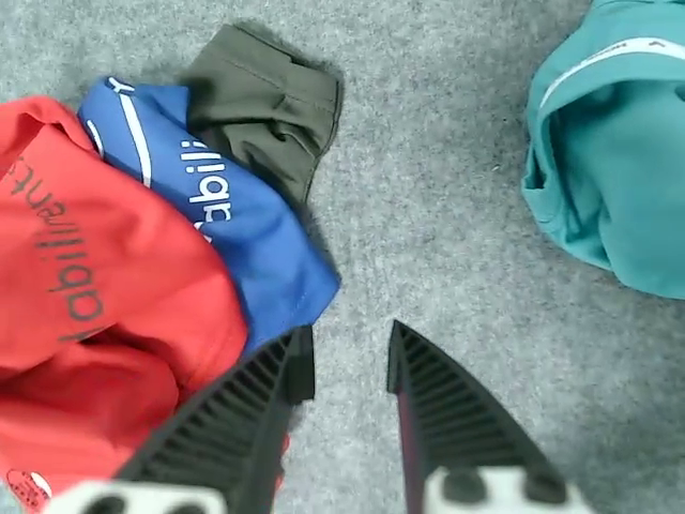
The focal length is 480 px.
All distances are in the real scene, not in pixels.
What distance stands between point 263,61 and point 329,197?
0.252 feet

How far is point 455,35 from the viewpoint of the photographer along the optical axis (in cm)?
24.2

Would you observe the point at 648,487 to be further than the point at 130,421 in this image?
Yes

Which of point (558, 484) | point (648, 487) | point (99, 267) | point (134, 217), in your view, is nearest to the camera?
point (558, 484)

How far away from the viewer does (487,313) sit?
0.828 feet

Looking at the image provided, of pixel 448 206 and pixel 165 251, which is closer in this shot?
pixel 165 251

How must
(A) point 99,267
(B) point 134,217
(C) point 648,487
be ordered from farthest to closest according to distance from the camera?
(C) point 648,487, (B) point 134,217, (A) point 99,267

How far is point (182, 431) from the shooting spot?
0.091 meters

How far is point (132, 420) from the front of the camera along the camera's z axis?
0.677ft

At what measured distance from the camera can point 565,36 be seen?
233 millimetres

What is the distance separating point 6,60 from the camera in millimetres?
290

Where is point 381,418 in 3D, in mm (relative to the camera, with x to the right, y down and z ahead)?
(22, 89, 268)

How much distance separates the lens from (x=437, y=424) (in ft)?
0.303

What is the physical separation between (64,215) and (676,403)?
30.9 centimetres

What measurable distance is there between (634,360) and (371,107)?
18.4 centimetres

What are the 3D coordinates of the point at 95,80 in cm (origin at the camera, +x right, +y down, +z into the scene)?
(-14.2, -10.2, 28.1)

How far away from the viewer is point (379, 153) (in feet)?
0.834

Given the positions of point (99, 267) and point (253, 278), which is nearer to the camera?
point (99, 267)

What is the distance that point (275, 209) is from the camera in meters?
0.246

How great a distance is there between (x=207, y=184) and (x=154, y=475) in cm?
17.7

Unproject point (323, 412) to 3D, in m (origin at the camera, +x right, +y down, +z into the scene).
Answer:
(-0.010, 0.088, 0.274)

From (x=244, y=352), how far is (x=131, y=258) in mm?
74

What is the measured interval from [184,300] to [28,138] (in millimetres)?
118
